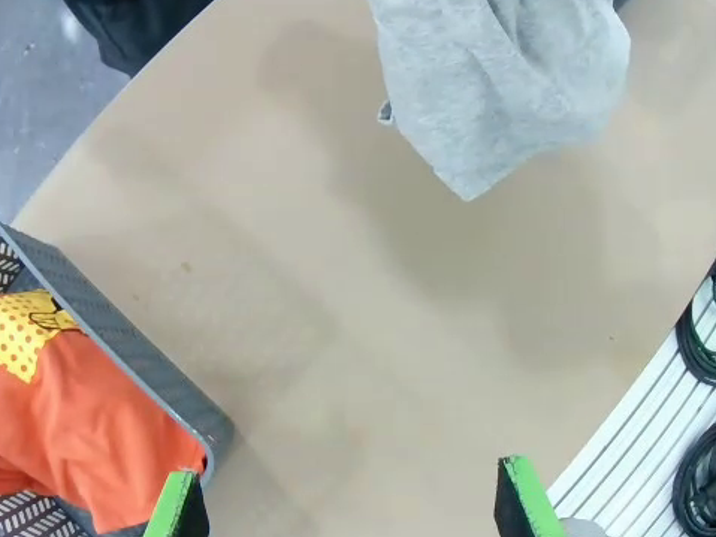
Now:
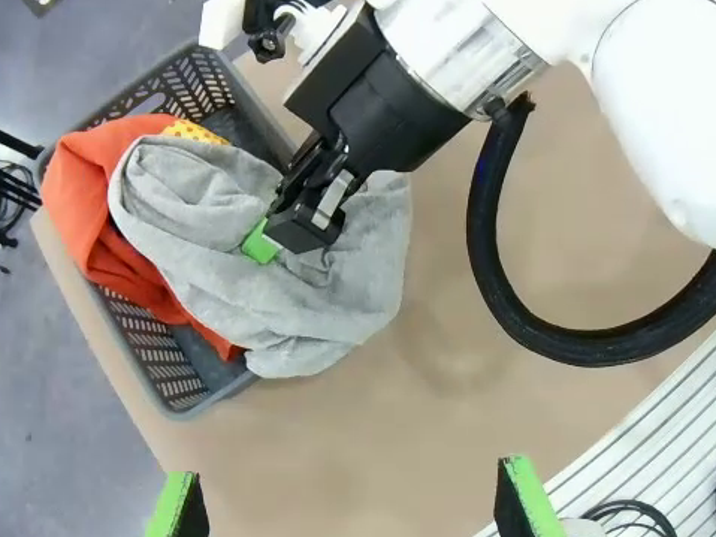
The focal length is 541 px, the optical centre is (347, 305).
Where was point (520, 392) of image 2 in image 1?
[422, 497]
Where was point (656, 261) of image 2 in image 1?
[560, 313]
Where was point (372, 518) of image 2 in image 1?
out of view
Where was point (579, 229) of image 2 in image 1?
[459, 302]
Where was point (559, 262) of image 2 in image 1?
[442, 347]
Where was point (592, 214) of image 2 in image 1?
[474, 279]
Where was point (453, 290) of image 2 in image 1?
[325, 408]
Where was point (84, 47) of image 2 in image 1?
out of view
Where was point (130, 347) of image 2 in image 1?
out of view
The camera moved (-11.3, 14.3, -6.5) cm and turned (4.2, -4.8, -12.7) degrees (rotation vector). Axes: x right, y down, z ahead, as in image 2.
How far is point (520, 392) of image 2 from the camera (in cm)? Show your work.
In image 1: (422, 497)
Lens distortion: too large to triangulate
Depth ≈ 53.5 cm
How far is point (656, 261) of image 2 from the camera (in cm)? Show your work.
In image 1: (560, 313)
Lens distortion: too large to triangulate
Depth ≈ 54.1 cm
